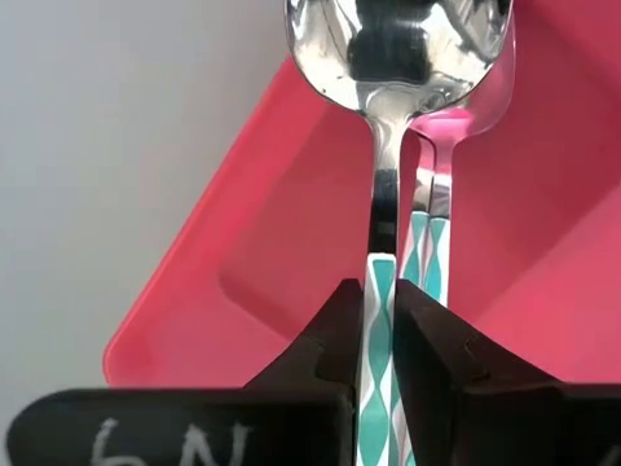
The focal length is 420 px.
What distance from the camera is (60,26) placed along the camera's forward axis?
0.582 ft

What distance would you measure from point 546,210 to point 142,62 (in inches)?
6.90

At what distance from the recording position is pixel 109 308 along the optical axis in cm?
22.6

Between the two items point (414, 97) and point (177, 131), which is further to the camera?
point (177, 131)

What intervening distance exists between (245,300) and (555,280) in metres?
0.14

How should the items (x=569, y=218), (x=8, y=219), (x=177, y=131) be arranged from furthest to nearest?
(x=8, y=219)
(x=177, y=131)
(x=569, y=218)

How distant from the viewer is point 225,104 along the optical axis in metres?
0.18

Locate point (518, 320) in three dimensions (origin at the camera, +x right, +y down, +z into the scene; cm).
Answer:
(9.1, 3.8, 17.7)

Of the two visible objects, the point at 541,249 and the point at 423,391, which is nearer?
the point at 423,391

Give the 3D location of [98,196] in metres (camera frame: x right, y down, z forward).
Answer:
(-0.098, -0.017, 0.203)

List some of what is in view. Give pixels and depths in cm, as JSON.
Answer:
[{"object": "shiny bowl", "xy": [399, 40], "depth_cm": 7.9}]

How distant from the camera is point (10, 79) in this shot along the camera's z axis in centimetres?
19.0

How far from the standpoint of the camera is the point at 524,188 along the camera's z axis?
16.1 cm

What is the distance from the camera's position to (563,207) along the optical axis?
0.16 metres

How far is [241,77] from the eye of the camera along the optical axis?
0.560ft

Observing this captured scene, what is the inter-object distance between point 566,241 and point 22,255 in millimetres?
257

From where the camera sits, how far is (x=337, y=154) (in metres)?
0.17

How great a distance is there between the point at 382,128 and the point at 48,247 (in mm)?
198
